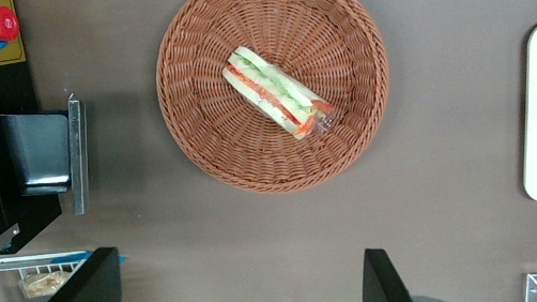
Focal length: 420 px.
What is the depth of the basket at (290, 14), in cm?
52.8
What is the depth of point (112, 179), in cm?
62.9
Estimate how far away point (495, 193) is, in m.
0.61
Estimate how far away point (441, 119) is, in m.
0.58
